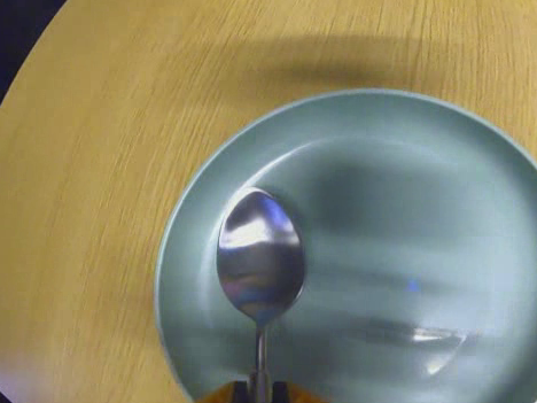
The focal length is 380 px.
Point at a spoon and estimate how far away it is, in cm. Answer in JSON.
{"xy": [258, 252], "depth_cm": 18.7}
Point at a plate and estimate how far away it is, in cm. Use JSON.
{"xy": [426, 328], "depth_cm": 16.1}
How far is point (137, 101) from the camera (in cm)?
25.3
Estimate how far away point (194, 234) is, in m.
0.189
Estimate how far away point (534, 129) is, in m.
0.159
